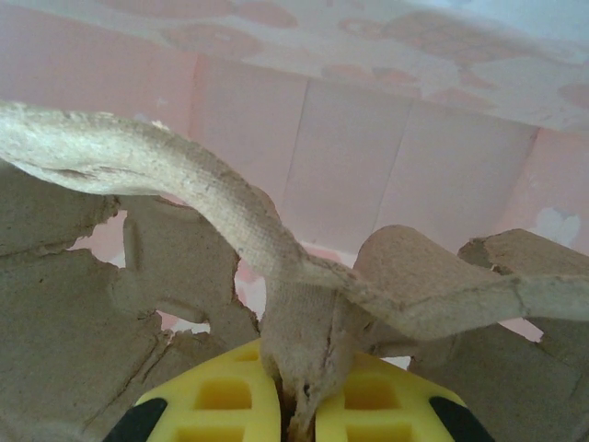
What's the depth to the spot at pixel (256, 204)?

roughly 2.4 inches

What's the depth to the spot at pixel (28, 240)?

roughly 4.1 inches

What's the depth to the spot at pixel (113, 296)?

roughly 4.8 inches

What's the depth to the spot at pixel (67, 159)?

roughly 2.6 inches

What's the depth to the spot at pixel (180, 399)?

roughly 2.5 inches

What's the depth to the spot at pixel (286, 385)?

roughly 2.6 inches

